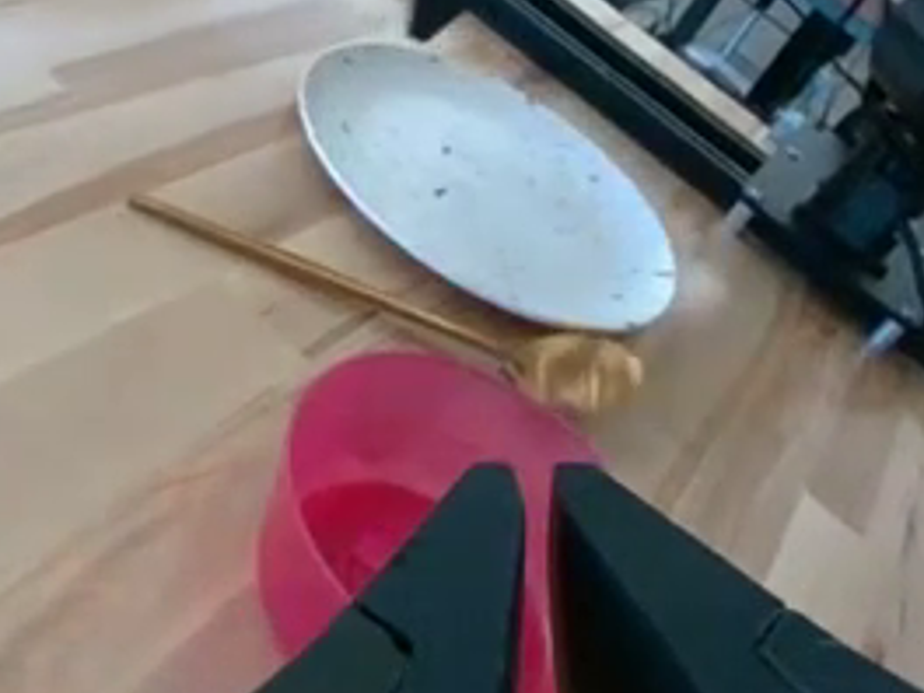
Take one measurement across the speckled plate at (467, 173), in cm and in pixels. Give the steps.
Real size ≈ 21.0 cm
Edges: (309, 69), (667, 307)
Apparent size = √((667 - 309)² + (307 - 69)²) = 430 px
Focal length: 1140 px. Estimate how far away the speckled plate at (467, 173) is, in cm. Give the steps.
Depth = focal length · real size / apparent size = 1140 · 21.0 / 430 = 55.7 cm
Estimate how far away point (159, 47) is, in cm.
50.6
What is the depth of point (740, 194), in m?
0.692
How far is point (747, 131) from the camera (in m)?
0.768
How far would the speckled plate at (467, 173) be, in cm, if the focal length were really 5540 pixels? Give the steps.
Depth = focal length · real size / apparent size = 5540 · 21.0 / 430 = 270.6 cm
